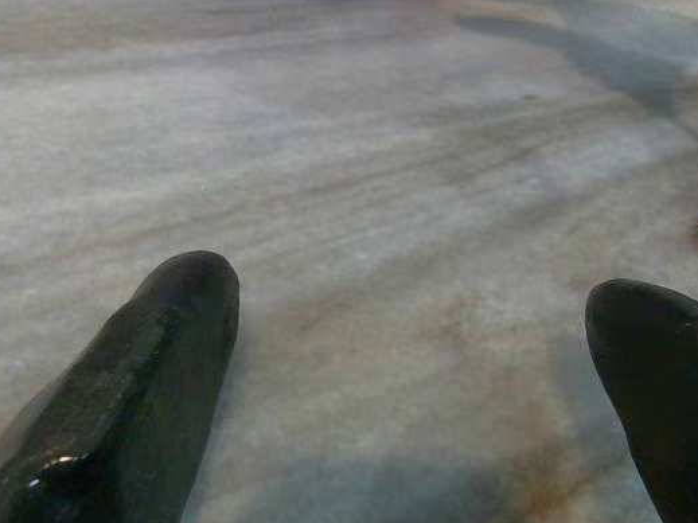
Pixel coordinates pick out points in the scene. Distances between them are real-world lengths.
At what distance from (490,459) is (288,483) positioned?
0.036m

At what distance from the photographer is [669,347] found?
0.074 metres

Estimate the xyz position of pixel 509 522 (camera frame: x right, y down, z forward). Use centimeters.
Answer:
(2.7, 4.4, 9.0)

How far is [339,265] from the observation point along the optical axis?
0.125m

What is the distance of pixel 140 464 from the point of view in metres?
0.063

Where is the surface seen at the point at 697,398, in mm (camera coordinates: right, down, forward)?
(45, 18, 67)

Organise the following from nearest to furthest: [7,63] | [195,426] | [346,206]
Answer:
[195,426], [346,206], [7,63]

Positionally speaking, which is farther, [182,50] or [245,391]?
[182,50]

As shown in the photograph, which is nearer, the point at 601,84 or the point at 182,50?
the point at 182,50

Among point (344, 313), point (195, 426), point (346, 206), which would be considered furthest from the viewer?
point (346, 206)

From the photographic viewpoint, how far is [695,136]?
192 millimetres

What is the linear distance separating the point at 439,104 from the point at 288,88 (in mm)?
51

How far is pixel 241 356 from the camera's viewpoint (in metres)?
0.106

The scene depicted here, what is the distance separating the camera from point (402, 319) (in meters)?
0.117

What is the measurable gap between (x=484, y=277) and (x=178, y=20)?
15.1 centimetres

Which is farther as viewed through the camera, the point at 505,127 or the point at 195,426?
the point at 505,127

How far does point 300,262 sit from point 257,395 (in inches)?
1.37

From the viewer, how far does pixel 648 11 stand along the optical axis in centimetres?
28.2

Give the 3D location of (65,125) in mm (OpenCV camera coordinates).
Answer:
(-76, -37, 148)

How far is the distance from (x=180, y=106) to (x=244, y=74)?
0.028 metres

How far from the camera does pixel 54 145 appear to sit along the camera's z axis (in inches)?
5.59

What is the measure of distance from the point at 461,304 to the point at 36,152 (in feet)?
0.368

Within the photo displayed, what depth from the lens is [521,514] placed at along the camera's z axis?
0.299 feet
